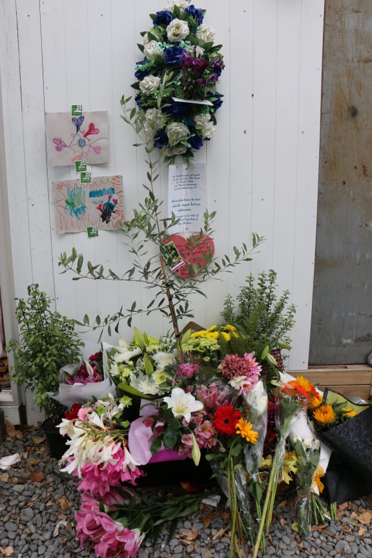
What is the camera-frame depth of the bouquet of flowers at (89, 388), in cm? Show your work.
Edge pixels: (50, 395), (108, 376)
Physical span across the view ≈ 31.6 cm
Span in the image = √((108 - 50)² + (395 - 376)²) = 61 px
Focal length ≈ 410 px
Depth = focal length × physical span / span in the image = 410 × 31.6 / 61 = 212.4 cm
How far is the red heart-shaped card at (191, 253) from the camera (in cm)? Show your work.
Edge pixels: (163, 245), (214, 245)
Physical span across the view ≈ 29.7 cm
Span in the image = 214 - 163 = 51 px
Depth = focal length × physical span / span in the image = 410 × 29.7 / 51 = 238.8 cm
